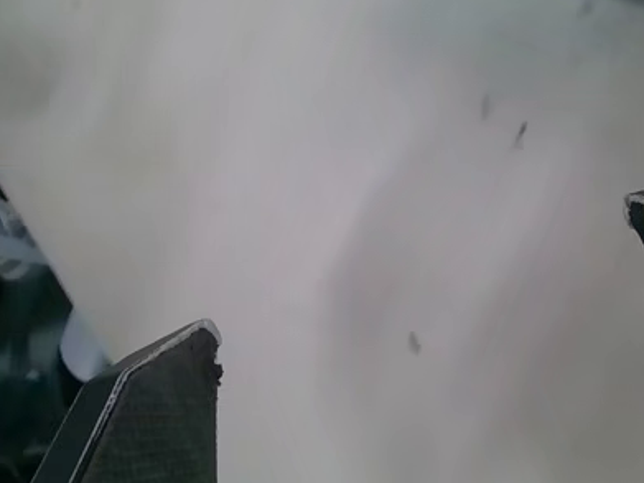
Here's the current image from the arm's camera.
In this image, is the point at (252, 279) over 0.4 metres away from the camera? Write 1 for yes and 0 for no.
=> 0
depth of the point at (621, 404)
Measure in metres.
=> 0.118 metres.
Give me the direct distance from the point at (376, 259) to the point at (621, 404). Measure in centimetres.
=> 6.3 centimetres.
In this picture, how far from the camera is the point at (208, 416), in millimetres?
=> 100 millimetres.
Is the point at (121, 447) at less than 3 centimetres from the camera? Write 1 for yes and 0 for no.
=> 0
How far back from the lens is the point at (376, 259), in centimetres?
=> 15.5 centimetres.
